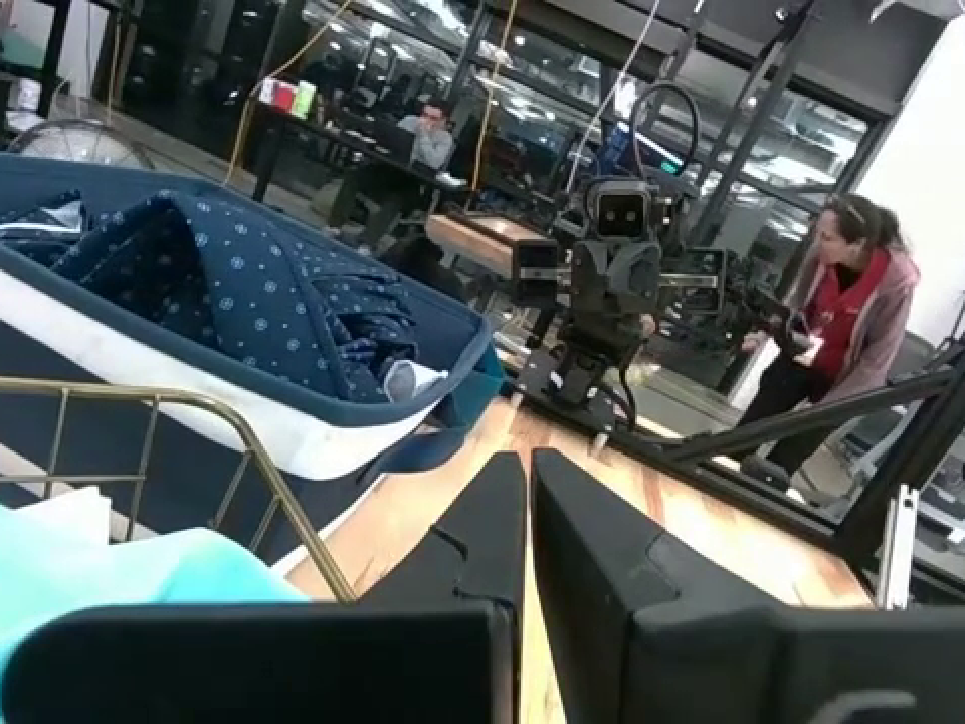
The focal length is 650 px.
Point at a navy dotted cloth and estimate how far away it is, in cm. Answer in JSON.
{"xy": [274, 268], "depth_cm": 26.8}
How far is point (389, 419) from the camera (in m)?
0.283
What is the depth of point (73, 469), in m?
0.274
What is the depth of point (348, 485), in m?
0.303
